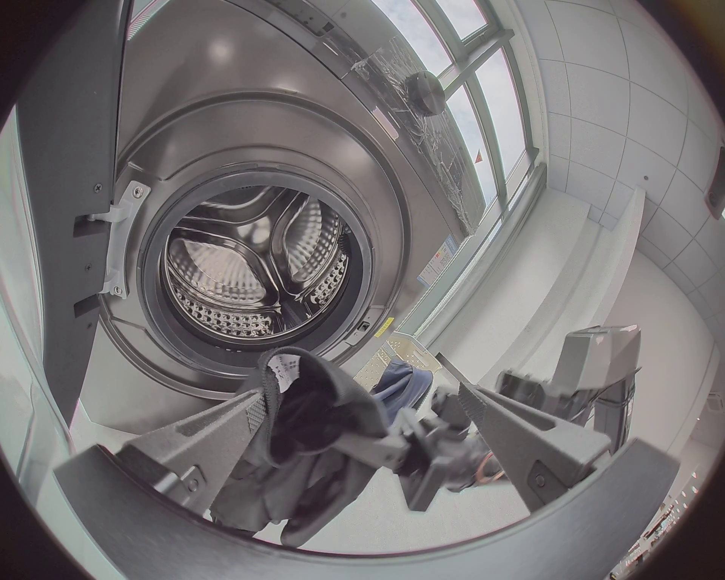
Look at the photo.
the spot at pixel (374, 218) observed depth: 259 mm.
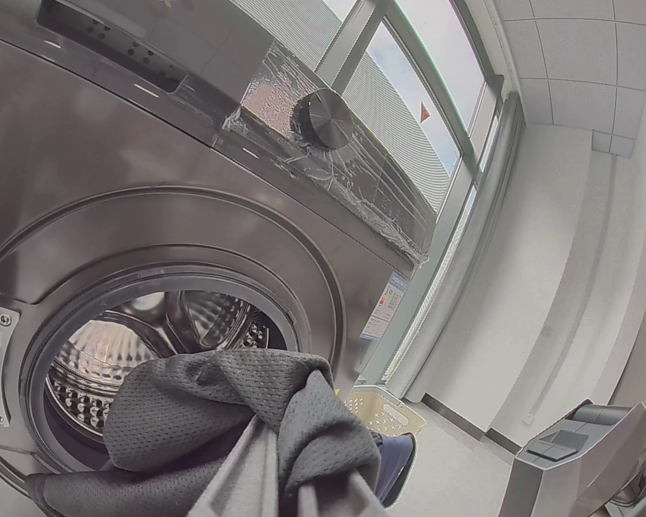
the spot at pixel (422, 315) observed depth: 2211 mm.
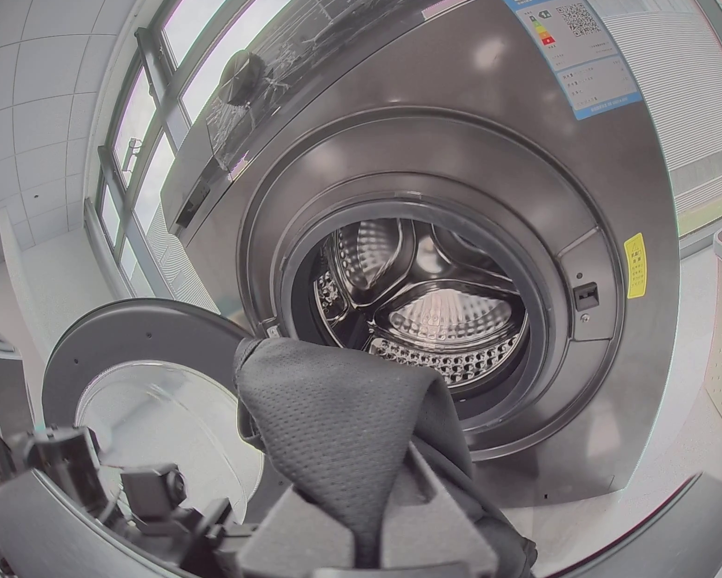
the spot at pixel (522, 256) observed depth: 170 mm.
